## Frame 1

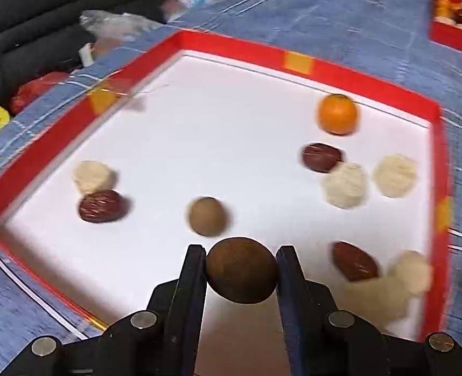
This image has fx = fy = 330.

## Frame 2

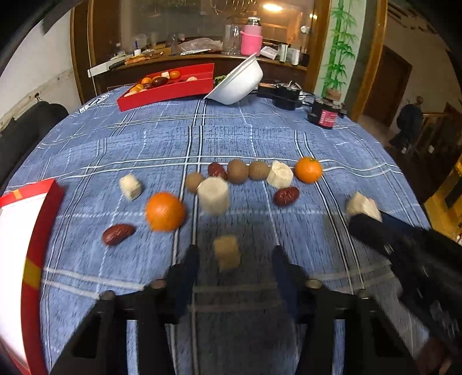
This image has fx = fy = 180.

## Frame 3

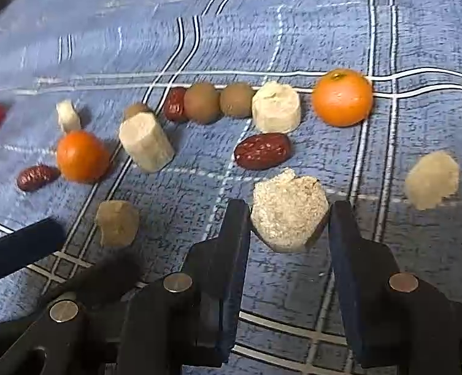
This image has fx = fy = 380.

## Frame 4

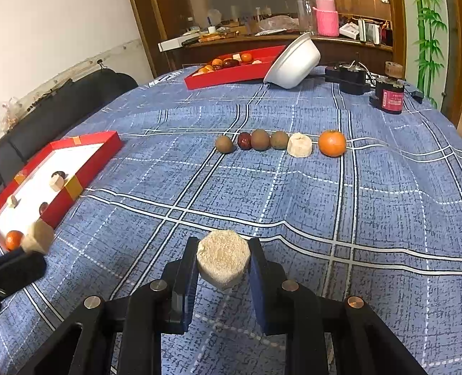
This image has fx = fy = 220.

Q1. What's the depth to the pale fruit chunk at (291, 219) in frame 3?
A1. 11.6cm

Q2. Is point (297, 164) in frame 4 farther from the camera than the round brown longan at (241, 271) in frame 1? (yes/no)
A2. yes

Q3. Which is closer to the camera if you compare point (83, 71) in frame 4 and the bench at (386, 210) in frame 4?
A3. the bench at (386, 210) in frame 4

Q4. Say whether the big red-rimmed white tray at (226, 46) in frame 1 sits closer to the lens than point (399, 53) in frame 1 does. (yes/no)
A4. yes

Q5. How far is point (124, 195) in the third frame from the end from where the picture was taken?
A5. 16.9cm

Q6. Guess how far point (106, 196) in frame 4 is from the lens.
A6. 24.4cm

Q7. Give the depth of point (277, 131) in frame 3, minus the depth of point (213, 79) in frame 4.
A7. -27.7cm

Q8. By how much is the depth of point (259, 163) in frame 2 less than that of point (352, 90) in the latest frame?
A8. 17.7cm

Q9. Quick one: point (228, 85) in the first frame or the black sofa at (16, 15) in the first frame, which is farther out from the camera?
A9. the black sofa at (16, 15) in the first frame

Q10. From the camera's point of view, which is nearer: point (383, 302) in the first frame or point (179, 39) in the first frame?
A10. point (383, 302) in the first frame

